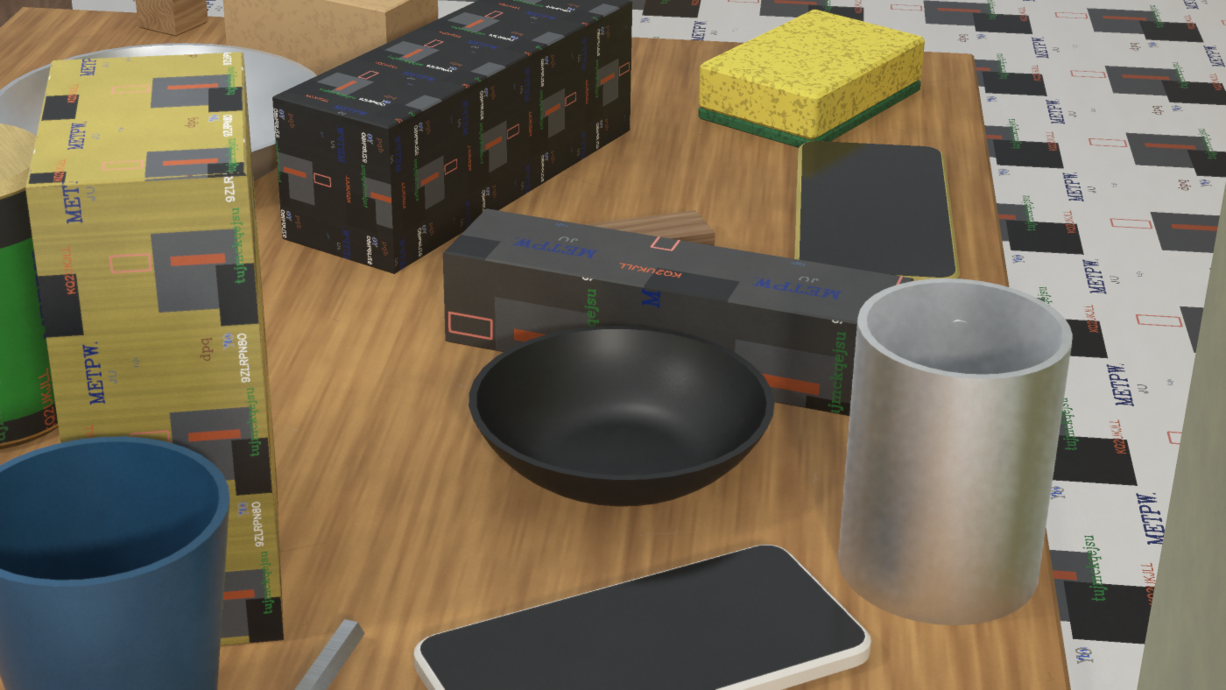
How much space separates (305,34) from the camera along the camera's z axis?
107.8cm

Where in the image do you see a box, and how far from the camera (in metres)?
[661, 289], 0.813 metres

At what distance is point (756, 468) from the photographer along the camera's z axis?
30.52 inches

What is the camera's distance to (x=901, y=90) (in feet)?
3.636

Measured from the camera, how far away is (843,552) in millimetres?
709

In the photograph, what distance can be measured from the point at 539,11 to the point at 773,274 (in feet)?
0.844

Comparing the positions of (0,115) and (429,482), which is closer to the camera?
(429,482)

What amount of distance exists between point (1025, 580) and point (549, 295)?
0.789 ft

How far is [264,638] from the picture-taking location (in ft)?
2.208

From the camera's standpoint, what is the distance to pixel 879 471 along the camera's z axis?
26.54 inches

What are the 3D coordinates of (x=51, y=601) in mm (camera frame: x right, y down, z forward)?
(-154, 70, 551)

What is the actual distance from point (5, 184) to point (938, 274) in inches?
16.01

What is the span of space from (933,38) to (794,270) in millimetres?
2303

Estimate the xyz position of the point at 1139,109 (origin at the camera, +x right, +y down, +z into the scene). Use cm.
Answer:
(73.5, -32.8, 280.9)

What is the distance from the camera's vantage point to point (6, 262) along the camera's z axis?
743 mm

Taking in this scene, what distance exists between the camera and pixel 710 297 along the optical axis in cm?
80.7

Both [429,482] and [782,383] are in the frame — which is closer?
[429,482]

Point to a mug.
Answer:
(951, 448)

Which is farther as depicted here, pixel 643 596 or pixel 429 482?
pixel 429 482
